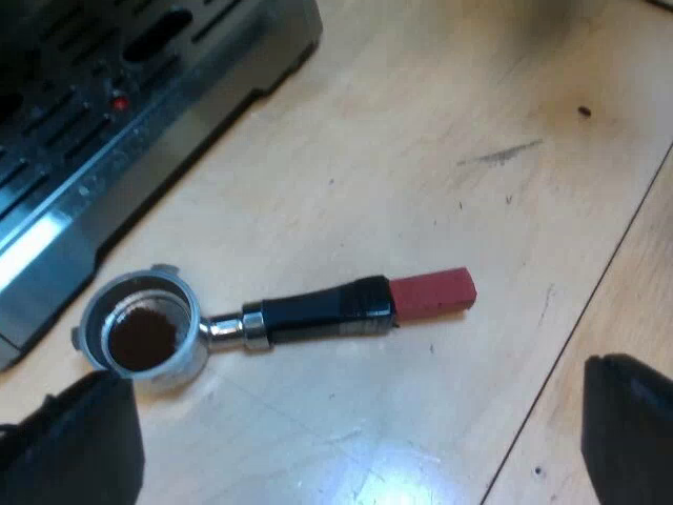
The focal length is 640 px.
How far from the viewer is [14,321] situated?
325mm

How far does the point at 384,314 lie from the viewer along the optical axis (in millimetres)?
342

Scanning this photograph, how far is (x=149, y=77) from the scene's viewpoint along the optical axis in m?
0.381

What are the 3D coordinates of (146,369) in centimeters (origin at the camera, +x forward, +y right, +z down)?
(33.5, -10.3, 5.3)

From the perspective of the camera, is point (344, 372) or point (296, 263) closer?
point (344, 372)

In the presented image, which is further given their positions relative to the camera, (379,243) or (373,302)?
(379,243)

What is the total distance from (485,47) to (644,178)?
6.00 inches

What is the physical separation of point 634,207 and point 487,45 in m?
0.167

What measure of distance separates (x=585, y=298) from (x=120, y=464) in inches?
12.86

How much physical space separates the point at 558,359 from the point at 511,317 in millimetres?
35

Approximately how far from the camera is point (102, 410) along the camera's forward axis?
0.339ft

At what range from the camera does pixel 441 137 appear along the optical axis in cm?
43.9

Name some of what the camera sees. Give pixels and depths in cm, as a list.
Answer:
- espresso machine (105,105): 36.9 cm

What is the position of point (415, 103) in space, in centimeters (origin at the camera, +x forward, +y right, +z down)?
(45.4, 5.0, -11.7)

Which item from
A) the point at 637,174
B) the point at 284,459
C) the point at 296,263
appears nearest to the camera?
the point at 284,459

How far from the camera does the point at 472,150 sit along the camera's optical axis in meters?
0.434

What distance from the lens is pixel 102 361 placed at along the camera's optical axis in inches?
12.87

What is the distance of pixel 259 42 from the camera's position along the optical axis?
409 mm
